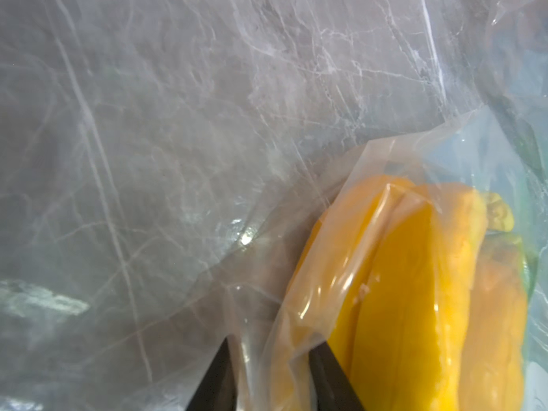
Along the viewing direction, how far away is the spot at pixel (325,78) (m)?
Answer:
0.138 meters
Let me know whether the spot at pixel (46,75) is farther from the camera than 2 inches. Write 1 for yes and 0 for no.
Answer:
1
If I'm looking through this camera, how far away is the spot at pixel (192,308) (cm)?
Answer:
10.9 centimeters
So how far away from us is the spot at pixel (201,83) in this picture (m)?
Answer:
0.111 meters
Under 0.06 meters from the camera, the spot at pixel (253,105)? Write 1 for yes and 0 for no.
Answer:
0
